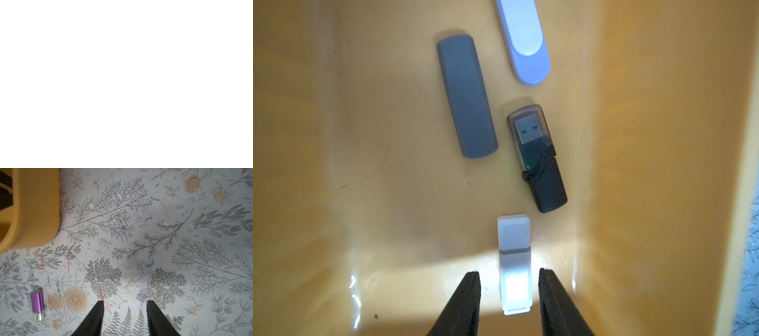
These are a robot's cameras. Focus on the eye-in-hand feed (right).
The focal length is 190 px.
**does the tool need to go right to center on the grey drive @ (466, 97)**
no

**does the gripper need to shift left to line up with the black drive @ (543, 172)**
no

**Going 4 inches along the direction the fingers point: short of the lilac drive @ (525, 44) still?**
no

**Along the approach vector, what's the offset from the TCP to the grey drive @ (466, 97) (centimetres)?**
3.5 centimetres

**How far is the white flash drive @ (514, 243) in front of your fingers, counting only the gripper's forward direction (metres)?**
0.017 metres

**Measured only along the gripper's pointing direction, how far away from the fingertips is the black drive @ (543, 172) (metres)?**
0.028 metres

